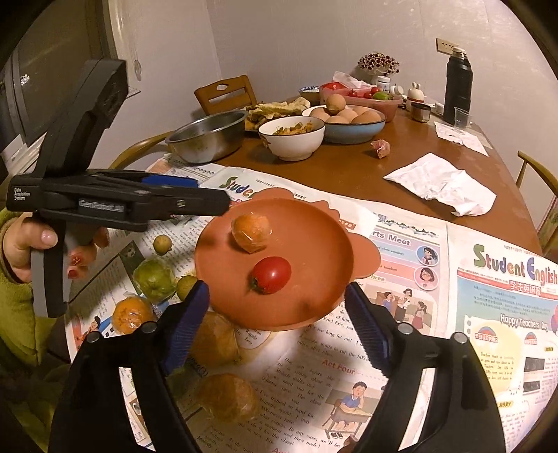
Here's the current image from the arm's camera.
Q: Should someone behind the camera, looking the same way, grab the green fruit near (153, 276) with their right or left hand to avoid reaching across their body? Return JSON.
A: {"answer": "left"}
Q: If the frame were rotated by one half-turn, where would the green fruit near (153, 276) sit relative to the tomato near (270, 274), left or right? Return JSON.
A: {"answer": "right"}
